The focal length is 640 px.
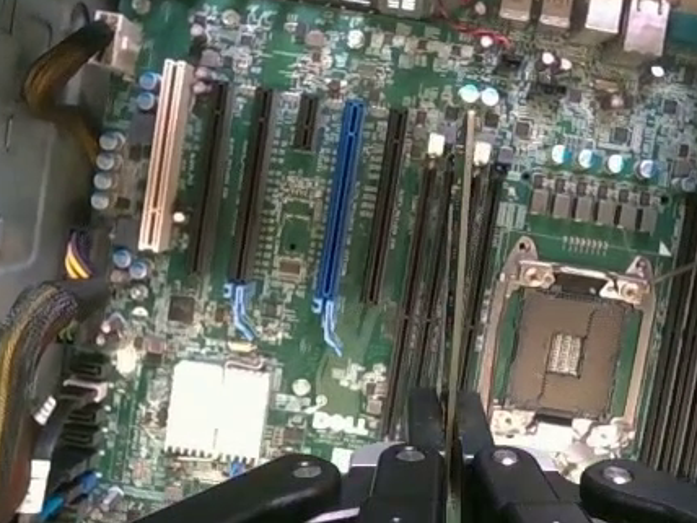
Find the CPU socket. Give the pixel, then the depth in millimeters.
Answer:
(567, 347), 297 millimeters

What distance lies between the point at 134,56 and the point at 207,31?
0.112 ft

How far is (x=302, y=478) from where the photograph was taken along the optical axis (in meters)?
0.10

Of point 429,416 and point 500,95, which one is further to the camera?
point 500,95

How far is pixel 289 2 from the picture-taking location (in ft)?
0.95

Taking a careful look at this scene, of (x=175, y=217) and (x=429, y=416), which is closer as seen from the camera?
(x=429, y=416)

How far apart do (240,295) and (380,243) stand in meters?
0.07

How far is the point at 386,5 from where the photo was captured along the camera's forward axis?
0.901 feet

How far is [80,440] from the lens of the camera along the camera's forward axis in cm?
30.7

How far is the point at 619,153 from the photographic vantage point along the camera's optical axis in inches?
11.31

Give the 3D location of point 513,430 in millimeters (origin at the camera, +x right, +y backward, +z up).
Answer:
(78, -300, -79)

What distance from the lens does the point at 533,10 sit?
0.28 m

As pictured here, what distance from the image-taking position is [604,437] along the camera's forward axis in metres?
0.30

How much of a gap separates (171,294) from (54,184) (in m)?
0.07

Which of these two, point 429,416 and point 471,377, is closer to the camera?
point 429,416

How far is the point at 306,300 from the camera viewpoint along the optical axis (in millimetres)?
301

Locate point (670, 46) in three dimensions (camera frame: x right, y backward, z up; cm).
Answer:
(14.8, -28.1, 9.9)

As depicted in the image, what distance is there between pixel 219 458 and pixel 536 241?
18.0cm
